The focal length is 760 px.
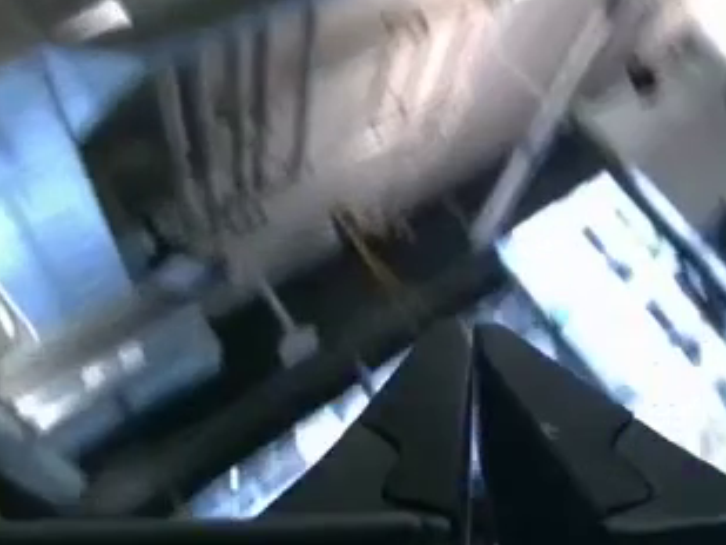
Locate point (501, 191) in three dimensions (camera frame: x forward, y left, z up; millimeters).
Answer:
(4552, -841, 491)

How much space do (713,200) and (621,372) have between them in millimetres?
1057

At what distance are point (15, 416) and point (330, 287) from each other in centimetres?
182.1

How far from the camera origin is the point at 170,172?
3.425 meters

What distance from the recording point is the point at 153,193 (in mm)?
3497

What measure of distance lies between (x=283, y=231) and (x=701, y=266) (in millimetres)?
2286

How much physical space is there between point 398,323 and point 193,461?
1.343m

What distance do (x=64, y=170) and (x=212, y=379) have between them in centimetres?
179.6

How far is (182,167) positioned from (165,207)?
27.3 cm

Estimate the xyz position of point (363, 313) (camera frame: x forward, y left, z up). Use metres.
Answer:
(4.497, -0.009, -0.234)

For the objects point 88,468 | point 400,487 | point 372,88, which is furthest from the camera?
point 88,468

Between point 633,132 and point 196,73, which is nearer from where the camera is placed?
point 196,73

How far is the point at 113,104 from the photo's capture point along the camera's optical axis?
293.3 cm

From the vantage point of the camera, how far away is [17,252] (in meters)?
3.103

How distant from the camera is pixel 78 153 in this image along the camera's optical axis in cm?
286.6

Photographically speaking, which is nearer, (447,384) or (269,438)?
(447,384)

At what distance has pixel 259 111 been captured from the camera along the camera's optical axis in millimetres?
3366

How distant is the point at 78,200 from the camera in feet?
10.010

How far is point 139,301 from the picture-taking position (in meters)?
3.851

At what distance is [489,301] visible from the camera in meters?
4.500

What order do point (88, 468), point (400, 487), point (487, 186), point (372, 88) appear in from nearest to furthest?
1. point (400, 487)
2. point (372, 88)
3. point (88, 468)
4. point (487, 186)

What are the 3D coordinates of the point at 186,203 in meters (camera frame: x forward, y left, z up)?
(3.662, 0.825, 0.332)

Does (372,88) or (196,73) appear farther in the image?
(372,88)
